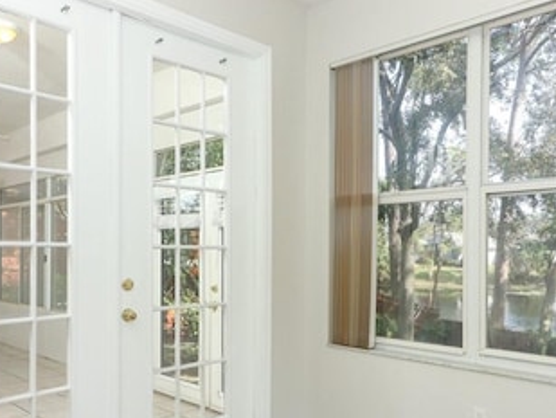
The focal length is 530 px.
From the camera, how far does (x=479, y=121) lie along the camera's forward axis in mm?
2892

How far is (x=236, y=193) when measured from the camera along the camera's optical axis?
10.7 ft

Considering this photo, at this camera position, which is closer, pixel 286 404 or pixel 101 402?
pixel 101 402

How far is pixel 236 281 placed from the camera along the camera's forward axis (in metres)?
3.23

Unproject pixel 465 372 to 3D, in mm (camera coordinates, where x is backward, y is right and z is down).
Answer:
(-2755, 1000, 872)

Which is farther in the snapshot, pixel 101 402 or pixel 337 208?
pixel 337 208

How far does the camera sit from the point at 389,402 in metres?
3.06

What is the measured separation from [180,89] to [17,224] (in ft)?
3.84

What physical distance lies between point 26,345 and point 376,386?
195 centimetres

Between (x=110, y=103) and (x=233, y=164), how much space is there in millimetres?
821

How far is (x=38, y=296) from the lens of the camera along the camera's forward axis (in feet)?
7.88

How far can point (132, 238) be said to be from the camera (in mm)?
2729

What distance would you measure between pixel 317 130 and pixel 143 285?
159 centimetres

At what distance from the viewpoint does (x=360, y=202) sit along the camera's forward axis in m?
3.34

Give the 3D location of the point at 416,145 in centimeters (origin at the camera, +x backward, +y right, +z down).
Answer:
(-321, 83, -37)

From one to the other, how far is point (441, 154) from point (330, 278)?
1055mm

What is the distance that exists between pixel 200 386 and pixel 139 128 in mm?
1475

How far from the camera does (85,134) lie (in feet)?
8.52

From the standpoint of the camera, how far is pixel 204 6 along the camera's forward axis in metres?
3.11

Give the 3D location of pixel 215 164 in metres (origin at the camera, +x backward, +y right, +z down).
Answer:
(-3.17, -0.37, -0.25)

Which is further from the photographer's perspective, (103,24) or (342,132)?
(342,132)
